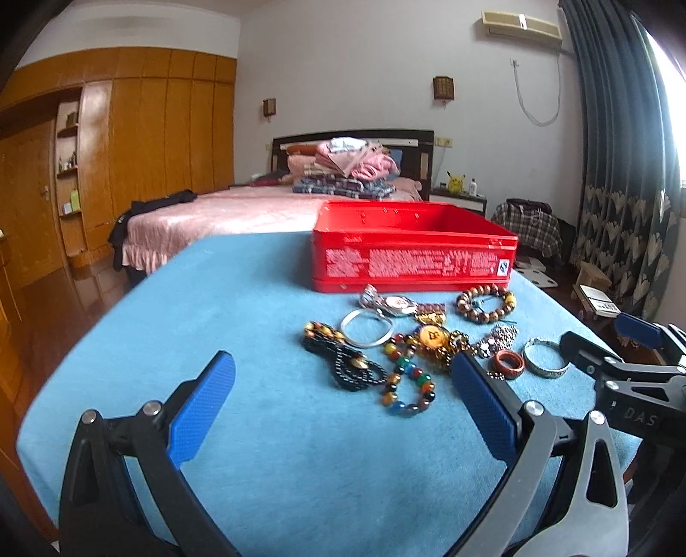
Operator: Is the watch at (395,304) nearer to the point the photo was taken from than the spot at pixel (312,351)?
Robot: No
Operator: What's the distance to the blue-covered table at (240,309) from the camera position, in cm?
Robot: Somewhere near 24.7 centimetres.
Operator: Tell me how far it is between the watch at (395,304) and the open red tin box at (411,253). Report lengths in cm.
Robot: Around 5.6 centimetres, point to point.
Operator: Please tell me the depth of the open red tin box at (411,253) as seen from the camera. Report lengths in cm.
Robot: Looks like 26.3 centimetres.
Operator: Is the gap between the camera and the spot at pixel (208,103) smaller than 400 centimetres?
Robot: Yes
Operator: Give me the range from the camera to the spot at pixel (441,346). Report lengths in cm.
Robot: Looks like 18.2 centimetres.
